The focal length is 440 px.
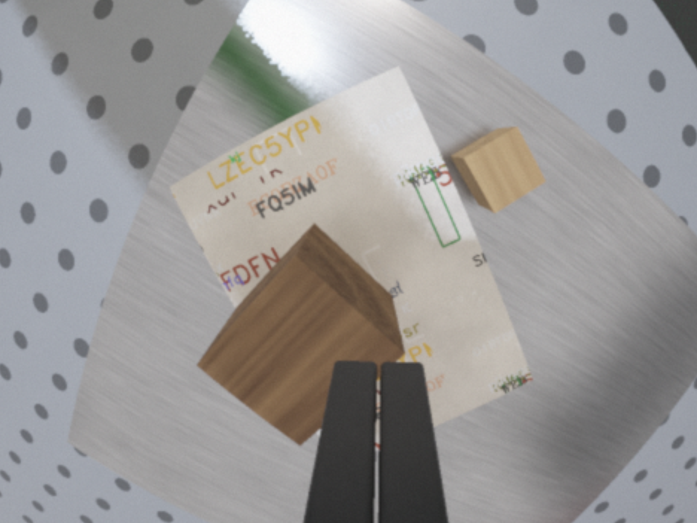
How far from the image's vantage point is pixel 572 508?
258 mm

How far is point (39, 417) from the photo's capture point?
247 mm

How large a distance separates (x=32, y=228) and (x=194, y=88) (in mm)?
129

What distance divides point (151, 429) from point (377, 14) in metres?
0.264

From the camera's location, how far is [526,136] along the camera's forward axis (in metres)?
0.195

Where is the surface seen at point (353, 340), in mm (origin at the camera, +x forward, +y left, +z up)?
(145, -2, -26)

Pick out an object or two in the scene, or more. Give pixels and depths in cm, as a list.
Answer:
- block (303, 334): 14.5 cm
- book (379, 219): 19.5 cm
- cube (499, 169): 17.3 cm

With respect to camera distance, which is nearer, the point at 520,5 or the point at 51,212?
the point at 520,5

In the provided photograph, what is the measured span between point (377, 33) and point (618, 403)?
0.842 ft

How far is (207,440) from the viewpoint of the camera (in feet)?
0.799

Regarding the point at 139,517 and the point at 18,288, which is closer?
the point at 18,288

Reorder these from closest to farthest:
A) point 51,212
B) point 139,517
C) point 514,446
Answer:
point 51,212 → point 514,446 → point 139,517

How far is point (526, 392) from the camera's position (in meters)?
0.231

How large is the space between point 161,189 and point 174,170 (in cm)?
1.2

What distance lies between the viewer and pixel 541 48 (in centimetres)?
18.4

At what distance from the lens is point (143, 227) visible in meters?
0.211

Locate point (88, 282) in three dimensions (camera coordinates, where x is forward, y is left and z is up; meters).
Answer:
(0.220, 0.147, -0.011)

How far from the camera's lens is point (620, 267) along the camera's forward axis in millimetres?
211
